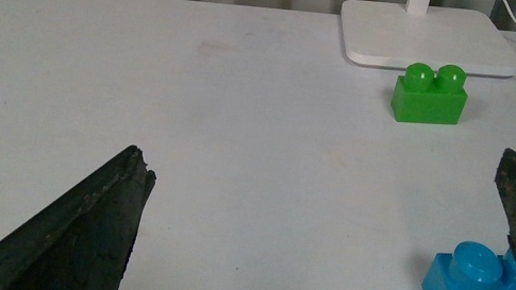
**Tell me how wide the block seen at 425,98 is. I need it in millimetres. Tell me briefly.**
roughly 73 millimetres

